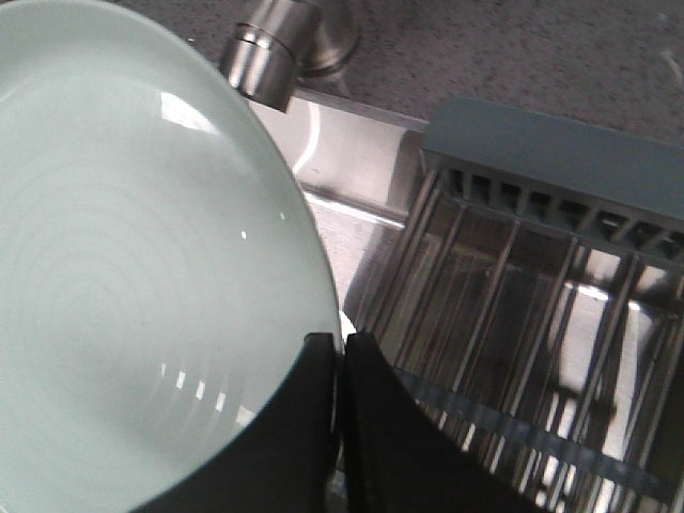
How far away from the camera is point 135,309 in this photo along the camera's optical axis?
0.509ft

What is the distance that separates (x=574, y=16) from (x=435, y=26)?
2.99 inches

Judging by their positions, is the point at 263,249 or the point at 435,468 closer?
the point at 435,468

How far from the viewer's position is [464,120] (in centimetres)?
28.2

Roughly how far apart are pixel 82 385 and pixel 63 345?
14 millimetres

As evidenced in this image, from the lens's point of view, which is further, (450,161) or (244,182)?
(450,161)

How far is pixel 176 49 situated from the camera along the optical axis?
0.431 feet

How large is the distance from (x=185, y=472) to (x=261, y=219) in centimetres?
7.7

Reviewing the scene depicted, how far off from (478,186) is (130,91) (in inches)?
7.87

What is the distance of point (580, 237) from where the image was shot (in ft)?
0.918

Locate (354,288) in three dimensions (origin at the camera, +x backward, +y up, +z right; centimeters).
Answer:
(-47.9, -4.3, 1.3)

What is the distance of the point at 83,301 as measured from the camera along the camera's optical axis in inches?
6.33

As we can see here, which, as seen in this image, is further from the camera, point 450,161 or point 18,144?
point 450,161

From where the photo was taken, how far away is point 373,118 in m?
0.310

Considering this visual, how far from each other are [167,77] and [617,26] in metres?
0.253

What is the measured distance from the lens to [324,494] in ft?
0.199

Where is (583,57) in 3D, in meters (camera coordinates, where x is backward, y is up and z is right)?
(-0.284, 0.099, 0.131)

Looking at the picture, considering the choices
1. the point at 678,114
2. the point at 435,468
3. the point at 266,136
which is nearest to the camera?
the point at 435,468

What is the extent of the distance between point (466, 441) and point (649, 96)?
0.210 meters

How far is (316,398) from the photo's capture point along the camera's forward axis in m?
0.087

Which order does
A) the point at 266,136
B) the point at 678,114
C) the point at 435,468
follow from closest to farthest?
the point at 435,468 < the point at 266,136 < the point at 678,114

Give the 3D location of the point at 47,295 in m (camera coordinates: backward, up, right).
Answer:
(-0.165, -0.017, -0.091)

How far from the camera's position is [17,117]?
0.535 ft
